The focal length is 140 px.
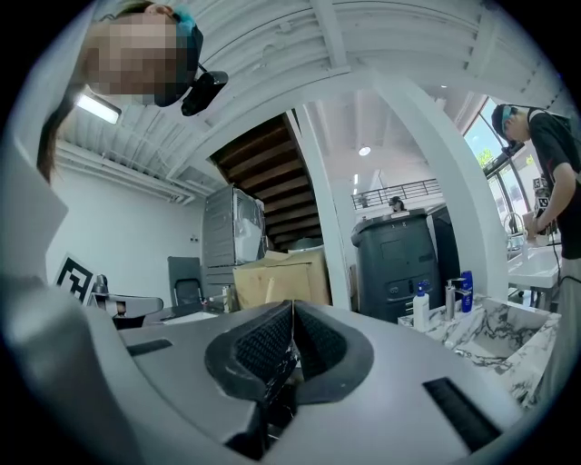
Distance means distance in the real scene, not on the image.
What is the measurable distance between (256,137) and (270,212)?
1238 mm

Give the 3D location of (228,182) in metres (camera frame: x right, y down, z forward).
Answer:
(-1.039, -0.826, 2.032)

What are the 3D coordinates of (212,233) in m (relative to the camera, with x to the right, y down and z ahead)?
(-0.839, 0.009, 1.329)

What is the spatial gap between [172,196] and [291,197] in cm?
233.2

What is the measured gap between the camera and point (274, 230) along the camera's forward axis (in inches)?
108.97

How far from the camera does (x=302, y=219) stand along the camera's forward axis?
2573mm

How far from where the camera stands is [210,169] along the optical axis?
1.845 metres

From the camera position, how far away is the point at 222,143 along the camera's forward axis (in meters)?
1.443

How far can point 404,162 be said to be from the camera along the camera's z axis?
3.877 m

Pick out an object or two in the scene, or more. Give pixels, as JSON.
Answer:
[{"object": "bottles", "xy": [421, 307]}]

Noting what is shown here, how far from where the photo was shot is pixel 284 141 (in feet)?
5.379

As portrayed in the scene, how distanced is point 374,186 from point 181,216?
6.140 meters

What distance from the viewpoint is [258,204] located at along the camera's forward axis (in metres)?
1.682

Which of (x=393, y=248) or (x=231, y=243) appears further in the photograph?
(x=231, y=243)

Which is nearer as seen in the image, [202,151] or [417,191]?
[202,151]

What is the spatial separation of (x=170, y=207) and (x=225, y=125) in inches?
78.77

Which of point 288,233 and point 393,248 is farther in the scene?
point 288,233

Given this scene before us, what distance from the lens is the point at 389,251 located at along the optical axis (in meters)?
0.770
